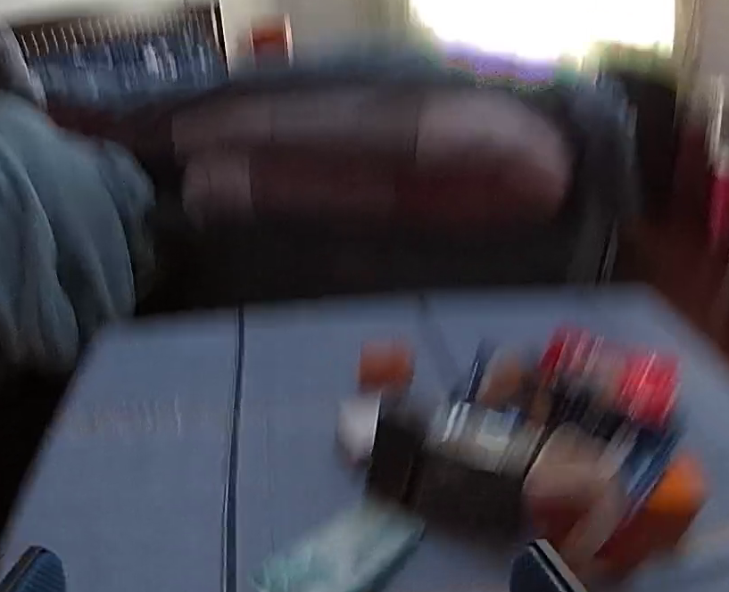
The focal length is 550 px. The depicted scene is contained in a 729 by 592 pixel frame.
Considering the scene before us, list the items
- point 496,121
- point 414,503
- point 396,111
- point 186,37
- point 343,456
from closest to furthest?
point 414,503 < point 343,456 < point 496,121 < point 396,111 < point 186,37

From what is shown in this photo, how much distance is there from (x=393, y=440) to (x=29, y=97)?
77.1cm

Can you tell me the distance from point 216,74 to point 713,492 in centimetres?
80.1

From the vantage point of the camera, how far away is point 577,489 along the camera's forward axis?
23.3 cm

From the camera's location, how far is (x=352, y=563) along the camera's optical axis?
267 mm

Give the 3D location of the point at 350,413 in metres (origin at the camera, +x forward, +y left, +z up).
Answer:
(0.381, 0.010, -0.082)

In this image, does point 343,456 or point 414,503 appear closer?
point 414,503

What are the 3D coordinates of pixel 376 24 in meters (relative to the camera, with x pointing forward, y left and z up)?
(3.081, -0.121, 1.675)

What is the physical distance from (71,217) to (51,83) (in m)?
0.59

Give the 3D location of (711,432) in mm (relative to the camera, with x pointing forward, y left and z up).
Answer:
(361, -278, -92)

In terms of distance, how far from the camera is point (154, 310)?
30.93 inches

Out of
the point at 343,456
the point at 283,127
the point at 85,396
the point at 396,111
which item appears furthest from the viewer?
the point at 283,127

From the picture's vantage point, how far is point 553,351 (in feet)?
1.41

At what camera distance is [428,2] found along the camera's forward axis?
2897 millimetres

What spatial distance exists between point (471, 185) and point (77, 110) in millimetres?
767

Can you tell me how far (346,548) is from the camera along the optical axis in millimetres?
275

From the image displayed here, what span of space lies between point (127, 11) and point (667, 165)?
269.9 centimetres

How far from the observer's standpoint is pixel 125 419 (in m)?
0.38

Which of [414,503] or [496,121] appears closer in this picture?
[414,503]

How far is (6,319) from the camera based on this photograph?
0.49 m

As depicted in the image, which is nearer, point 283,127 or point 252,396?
point 252,396

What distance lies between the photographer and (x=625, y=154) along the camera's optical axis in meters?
0.58

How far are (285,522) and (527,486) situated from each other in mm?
139
